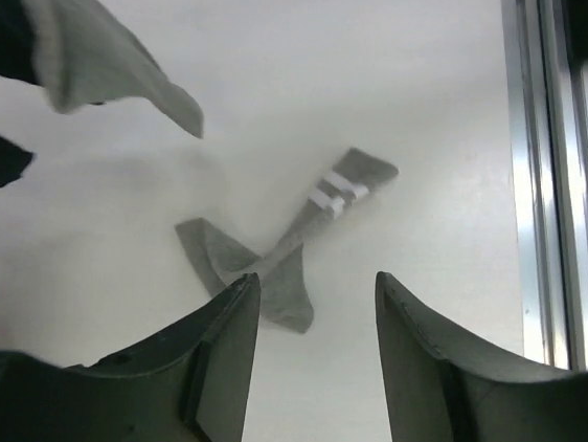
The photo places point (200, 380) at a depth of 8 cm.
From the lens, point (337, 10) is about 40 cm away.
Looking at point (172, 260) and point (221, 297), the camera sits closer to point (221, 297).
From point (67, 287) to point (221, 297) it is 34 cm.
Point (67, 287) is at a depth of 39 cm.
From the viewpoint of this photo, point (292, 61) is 40 cm away.
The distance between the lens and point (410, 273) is 33 cm.
